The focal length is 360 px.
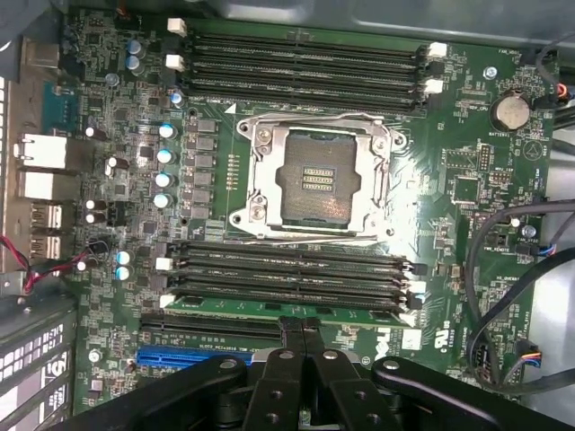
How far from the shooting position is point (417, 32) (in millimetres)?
209

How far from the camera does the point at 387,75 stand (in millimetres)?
210

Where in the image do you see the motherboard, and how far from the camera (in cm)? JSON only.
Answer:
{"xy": [467, 188], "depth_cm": 21.9}

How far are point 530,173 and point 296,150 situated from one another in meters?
0.148

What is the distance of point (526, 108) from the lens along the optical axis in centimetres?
21.2

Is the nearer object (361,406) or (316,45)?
(361,406)

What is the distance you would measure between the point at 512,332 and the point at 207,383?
0.215m

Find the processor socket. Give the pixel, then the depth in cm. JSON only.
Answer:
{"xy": [316, 180], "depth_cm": 21.4}

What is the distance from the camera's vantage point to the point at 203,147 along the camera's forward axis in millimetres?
210

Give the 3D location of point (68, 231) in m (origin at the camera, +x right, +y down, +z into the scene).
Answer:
(-0.131, 0.007, 0.210)

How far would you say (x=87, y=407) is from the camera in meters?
0.223

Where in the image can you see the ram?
[287, 311]

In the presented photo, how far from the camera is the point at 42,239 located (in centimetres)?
20.1

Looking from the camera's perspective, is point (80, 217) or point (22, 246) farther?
point (80, 217)

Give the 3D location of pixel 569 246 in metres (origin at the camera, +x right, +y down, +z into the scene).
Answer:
(0.183, 0.017, 0.226)

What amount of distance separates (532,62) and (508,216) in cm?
9.7

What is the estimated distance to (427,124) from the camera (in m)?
0.216

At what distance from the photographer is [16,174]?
185 mm

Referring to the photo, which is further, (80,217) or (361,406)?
(80,217)

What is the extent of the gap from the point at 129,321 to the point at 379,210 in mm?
169
